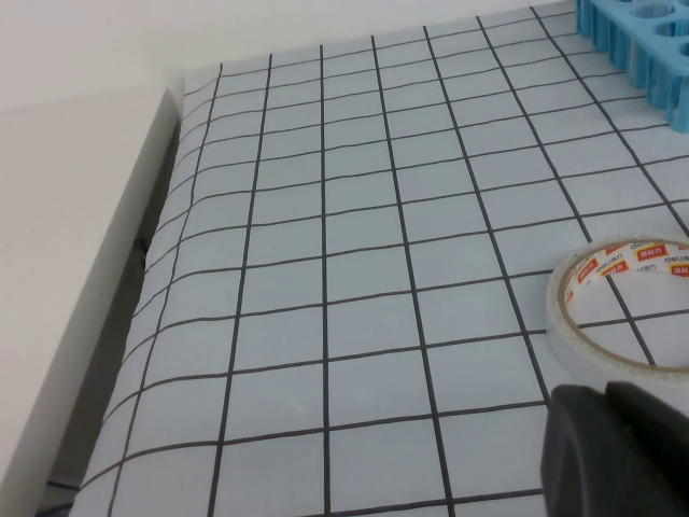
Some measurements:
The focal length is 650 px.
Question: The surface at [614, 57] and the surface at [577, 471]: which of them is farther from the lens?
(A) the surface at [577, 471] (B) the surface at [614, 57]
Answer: B

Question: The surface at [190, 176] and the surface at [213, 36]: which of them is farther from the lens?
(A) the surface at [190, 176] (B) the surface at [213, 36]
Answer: B

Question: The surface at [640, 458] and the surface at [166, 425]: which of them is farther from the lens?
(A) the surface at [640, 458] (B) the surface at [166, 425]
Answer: B

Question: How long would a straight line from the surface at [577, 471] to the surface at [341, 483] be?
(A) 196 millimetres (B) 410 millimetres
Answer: A

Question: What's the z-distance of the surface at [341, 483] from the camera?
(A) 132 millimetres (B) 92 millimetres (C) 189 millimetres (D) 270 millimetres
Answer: D

